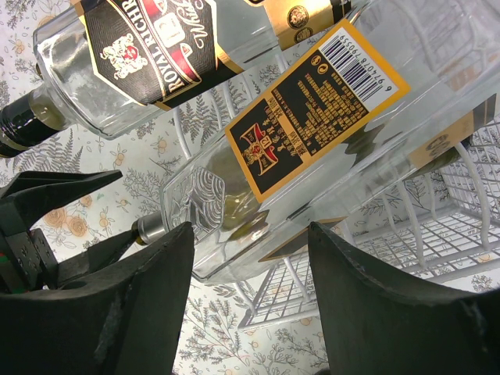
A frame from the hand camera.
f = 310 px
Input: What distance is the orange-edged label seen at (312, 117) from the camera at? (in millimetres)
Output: Around 126 mm
